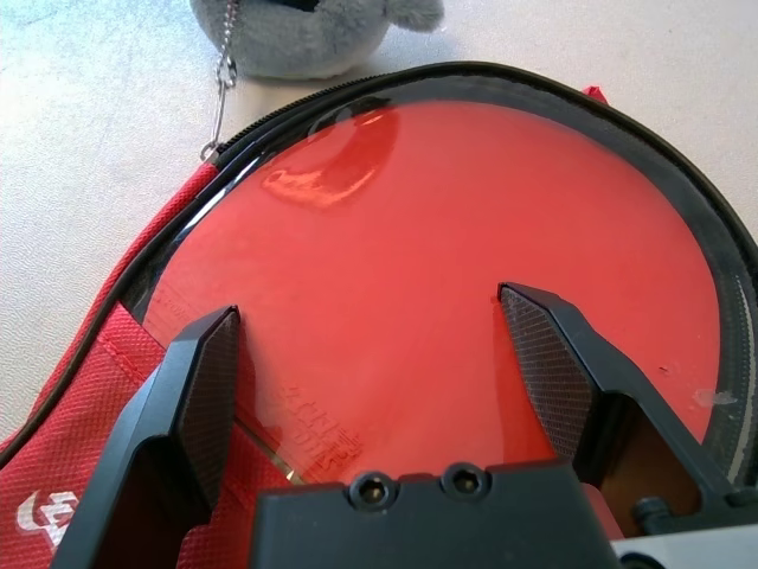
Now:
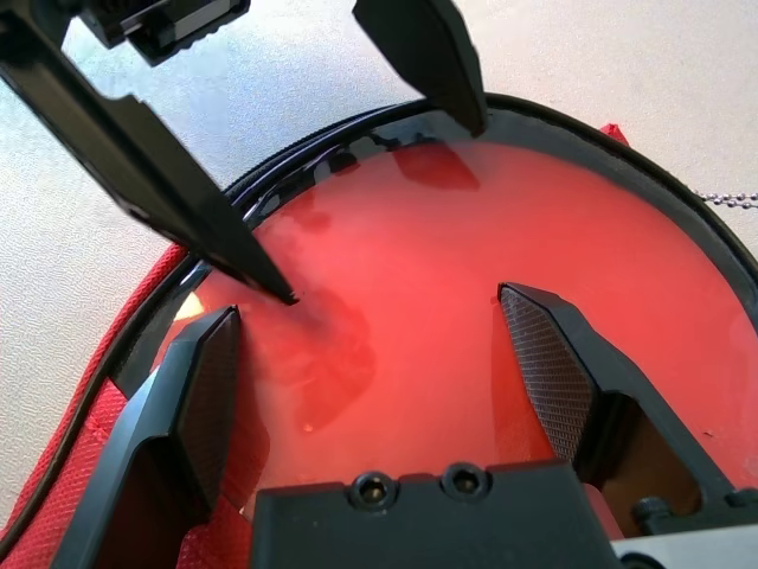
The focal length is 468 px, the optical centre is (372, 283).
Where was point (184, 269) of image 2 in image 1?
[185, 215]
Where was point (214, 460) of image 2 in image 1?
on the gripper
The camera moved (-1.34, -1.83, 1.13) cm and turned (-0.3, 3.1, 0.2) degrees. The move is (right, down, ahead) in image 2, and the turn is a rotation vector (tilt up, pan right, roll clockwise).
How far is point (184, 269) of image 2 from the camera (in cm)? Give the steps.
In image 1: (185, 215)
Lens distortion: small
With the camera's turn undone = (185, 215) rotated by (0.3, -3.1, -0.2) degrees = (155, 212)
Disparity in y = 212 - 269 = -57 px
Pixels from centre = 212 - 283 = -71 px
Depth = (focal length * move down - pixels from centre * move ahead) / disparity = (468 * (-1.83) - (-71) * 1.13) / (-57) = (-856.44 - (-80.23)) / (-57) = -776.21 / (-57) = 13.6 cm
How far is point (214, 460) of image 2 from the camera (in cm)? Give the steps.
In image 1: it moves with the camera, so can't triangulate
Depth by eye: about 9.6 cm
